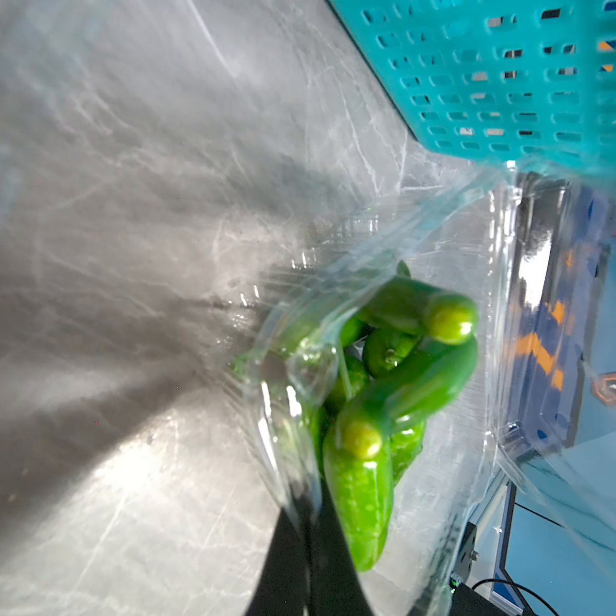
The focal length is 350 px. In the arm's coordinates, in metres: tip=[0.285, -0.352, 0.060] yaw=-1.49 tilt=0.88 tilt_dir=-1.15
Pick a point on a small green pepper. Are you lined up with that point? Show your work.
Small green pepper: at (369, 512)
Spot straight below the gripper: (220, 436)
Offset right in the image ≈ 0.005 m
Offset up in the image ≈ 0.002 m
Image right, in the arm's axes = (cos(yaw), sin(yaw)) = (cos(-1.49), sin(-1.49)) = (0.081, -0.997)
Image up, in the arm's axes = (-sin(yaw), cos(yaw)) = (0.997, 0.081)
Move = offset right × image right + offset up × image up = 0.005 × (0.081, -0.997) + 0.002 × (0.997, 0.081) = (0.002, -0.005) m
Goal = tip + move = (0.285, -0.352) + (0.002, -0.005) = (0.287, -0.357) m
Length of the move = √(0.002² + (-0.005)²) = 0.005 m
Lined up (within 0.02 m)? 0.005 < 0.02, so yes
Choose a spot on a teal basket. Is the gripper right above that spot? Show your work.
Teal basket: at (582, 84)
Spot straight below the gripper: (220, 436)
Offset right in the image ≈ 0.079 m
Offset up in the image ≈ 0.108 m
Image right, in the arm's axes = (cos(yaw), sin(yaw)) = (cos(-1.49), sin(-1.49)) = (0.081, -0.997)
Image up, in the arm's axes = (-sin(yaw), cos(yaw)) = (0.997, 0.081)
Move = offset right × image right + offset up × image up = 0.079 × (0.081, -0.997) + 0.108 × (0.997, 0.081) = (0.114, -0.070) m
Goal = tip + move = (0.285, -0.352) + (0.114, -0.070) = (0.399, -0.422) m
Length of the move = √(0.114² + (-0.070)²) = 0.134 m
Lined up (within 0.02 m)? 0.134 ≥ 0.02, so no
